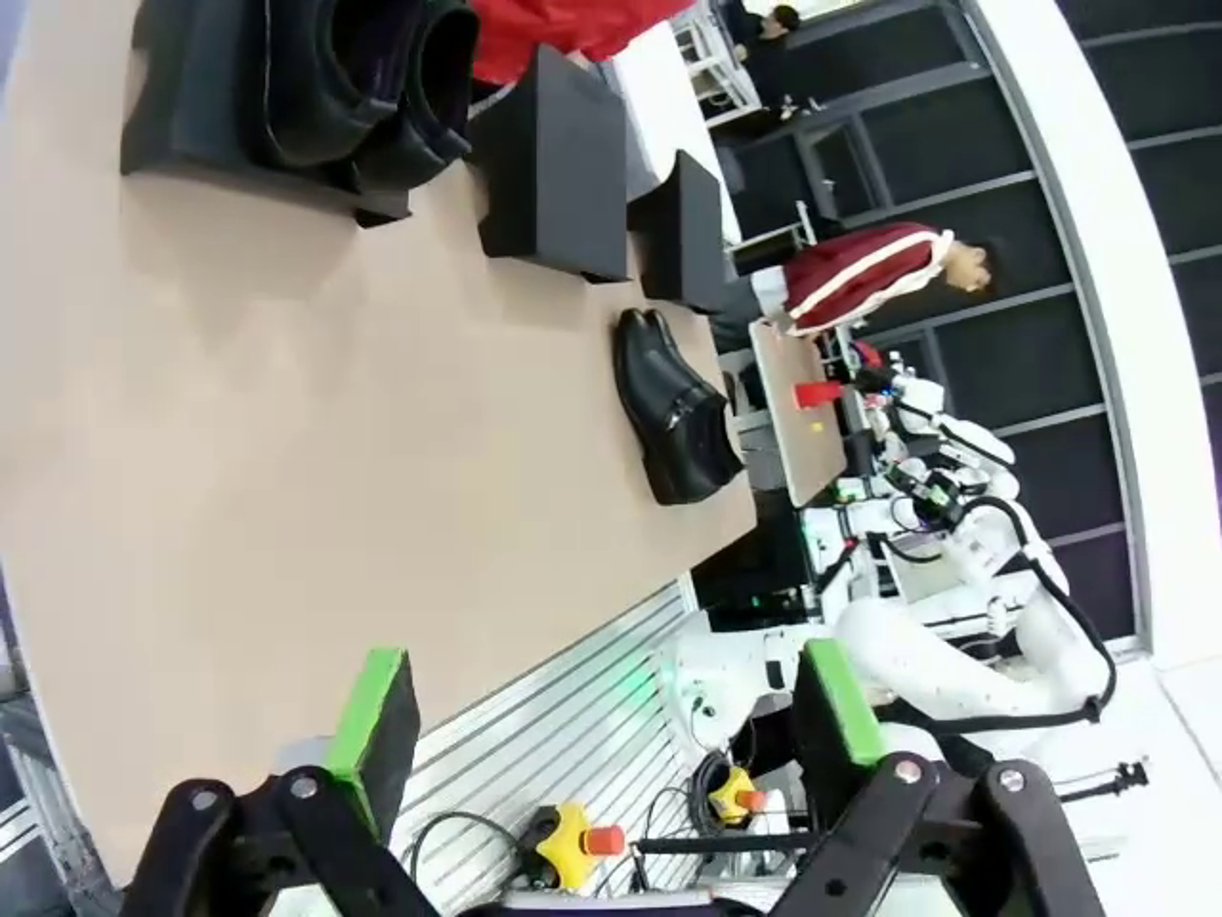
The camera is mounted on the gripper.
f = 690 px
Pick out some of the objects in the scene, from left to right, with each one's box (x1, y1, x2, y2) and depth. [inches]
- black leather shoe: [260, 0, 424, 168]; 12.6 in
- black leather shoe: [353, 0, 479, 191]; 15.4 in
- black box: [470, 46, 628, 283]; 26.4 in
- black leather shoe: [613, 309, 741, 504]; 34.4 in
- black box: [628, 151, 726, 315]; 39.8 in
- red cloth: [783, 224, 936, 329]; 94.1 in

